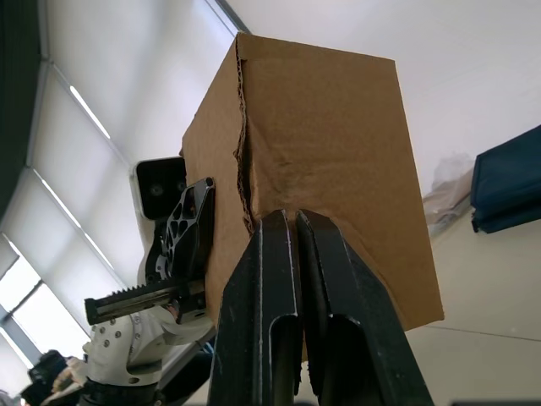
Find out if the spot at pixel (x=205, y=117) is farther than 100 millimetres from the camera Yep.
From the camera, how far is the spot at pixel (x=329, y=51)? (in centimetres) 12.8 centimetres from the camera.
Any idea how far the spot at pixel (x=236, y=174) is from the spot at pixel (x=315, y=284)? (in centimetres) I get 5.8 centimetres.
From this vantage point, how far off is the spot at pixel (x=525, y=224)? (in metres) The camera is 0.434 metres from the spot at pixel (x=525, y=224).
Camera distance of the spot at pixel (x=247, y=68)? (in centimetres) 11.1 centimetres or so.
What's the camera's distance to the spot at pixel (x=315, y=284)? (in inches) Roughly 2.6 inches from the viewpoint.
